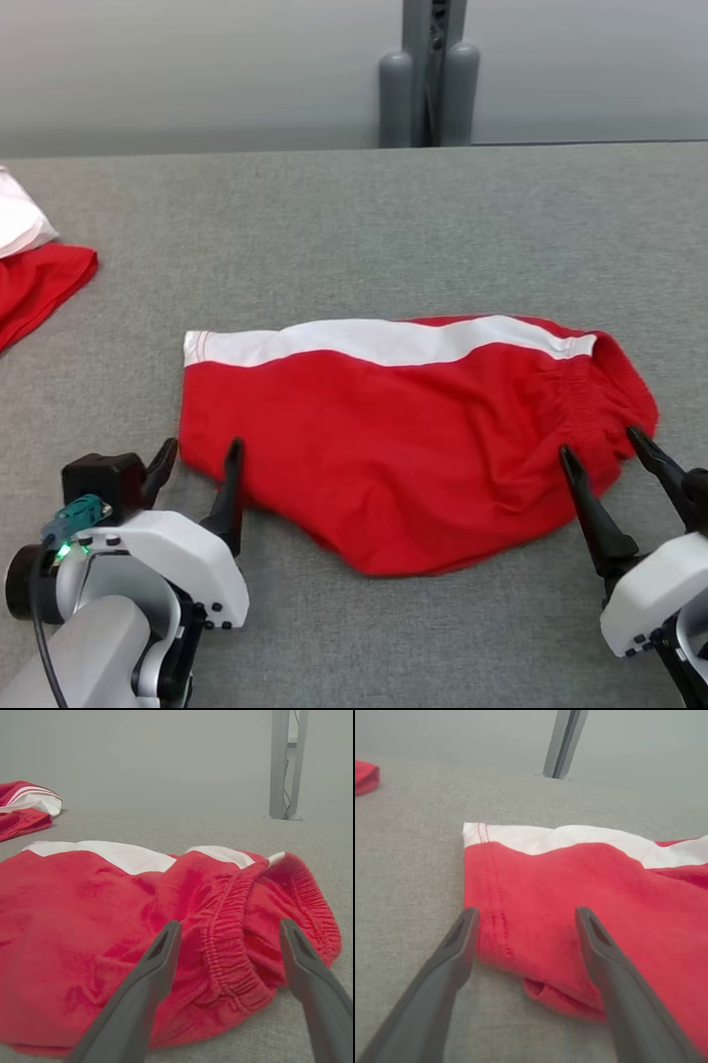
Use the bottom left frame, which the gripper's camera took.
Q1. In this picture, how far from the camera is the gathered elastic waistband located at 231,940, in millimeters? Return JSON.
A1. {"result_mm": 104}

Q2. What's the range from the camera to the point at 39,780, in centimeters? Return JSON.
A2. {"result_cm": 89.1}

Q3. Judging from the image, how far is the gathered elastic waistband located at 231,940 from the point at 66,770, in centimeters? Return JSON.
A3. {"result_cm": 88.5}

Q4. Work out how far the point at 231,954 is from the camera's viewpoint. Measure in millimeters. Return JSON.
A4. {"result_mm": 103}

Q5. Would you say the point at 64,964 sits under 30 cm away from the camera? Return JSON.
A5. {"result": true}

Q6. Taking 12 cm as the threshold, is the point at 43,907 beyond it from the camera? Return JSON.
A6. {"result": true}

